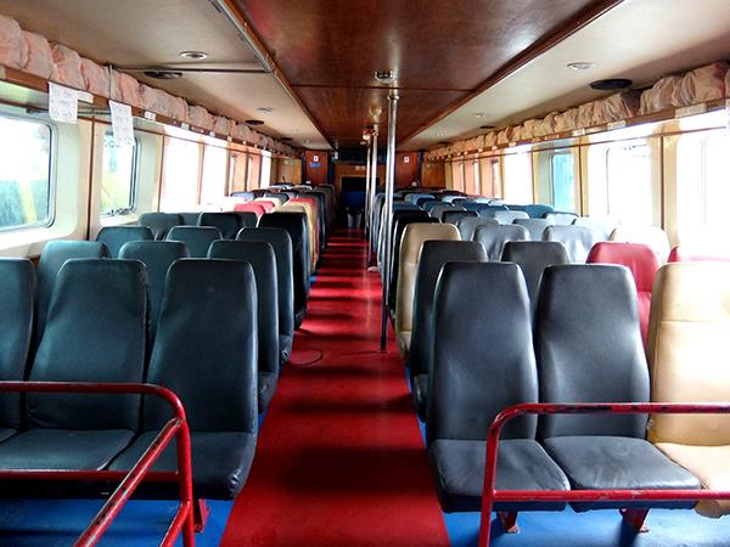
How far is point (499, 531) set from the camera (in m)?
2.50

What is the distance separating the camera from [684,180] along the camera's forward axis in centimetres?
523

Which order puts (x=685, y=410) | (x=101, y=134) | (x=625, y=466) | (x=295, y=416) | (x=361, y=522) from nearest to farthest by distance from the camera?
(x=685, y=410) < (x=625, y=466) < (x=361, y=522) < (x=295, y=416) < (x=101, y=134)

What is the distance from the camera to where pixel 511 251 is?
149 inches

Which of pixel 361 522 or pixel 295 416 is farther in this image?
pixel 295 416

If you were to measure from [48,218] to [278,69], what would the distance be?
7.40 feet

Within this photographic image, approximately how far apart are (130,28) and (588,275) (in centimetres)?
299

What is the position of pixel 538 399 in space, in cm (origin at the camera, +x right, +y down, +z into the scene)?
(73, 53, 251)

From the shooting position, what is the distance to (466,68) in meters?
5.00

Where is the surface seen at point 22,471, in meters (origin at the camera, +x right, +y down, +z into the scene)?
(-1.03, 0.60, 1.81)

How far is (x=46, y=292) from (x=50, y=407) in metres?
1.14

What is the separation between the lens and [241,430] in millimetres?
2439

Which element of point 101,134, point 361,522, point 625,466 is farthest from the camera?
point 101,134

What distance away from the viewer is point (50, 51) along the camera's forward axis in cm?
379

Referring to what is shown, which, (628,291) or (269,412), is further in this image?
(269,412)

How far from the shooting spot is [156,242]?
3537 mm

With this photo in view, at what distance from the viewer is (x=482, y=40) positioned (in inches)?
156

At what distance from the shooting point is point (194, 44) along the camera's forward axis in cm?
400

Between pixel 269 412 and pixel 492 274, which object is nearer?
pixel 492 274

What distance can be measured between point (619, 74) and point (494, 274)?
3129 millimetres

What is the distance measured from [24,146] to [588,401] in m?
4.35

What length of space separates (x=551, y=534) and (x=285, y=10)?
2944mm

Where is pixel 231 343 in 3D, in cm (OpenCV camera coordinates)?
(-55, 29, 249)
